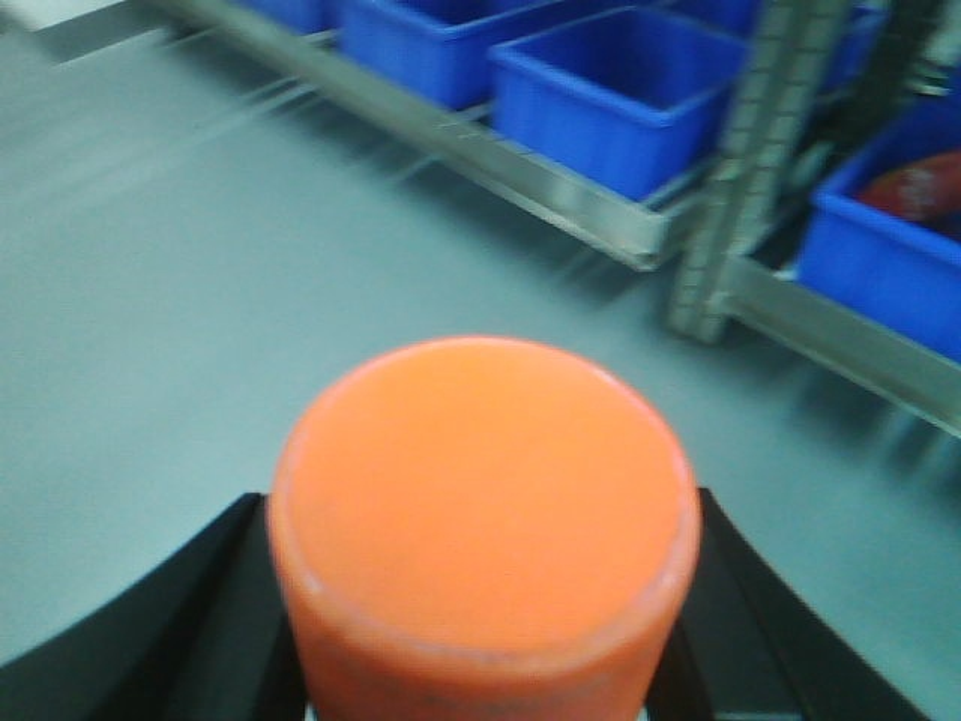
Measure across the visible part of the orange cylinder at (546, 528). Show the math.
Physical size ≈ 4.9 cm
Endpoints: (268, 528), (700, 528)
Size in pixels = 700 - 268 = 432 px
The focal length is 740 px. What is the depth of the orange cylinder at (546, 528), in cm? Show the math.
Distance from the camera = focal length · physical size / size in pixels = 740 · 4.9 / 432 = 8.4 cm
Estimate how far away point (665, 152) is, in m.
1.211
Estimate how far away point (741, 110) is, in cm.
112.3
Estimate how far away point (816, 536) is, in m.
1.188
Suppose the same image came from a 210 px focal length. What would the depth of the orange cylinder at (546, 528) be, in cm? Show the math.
Distance from the camera = focal length · physical size / size in pixels = 210 · 4.9 / 432 = 2.4 cm
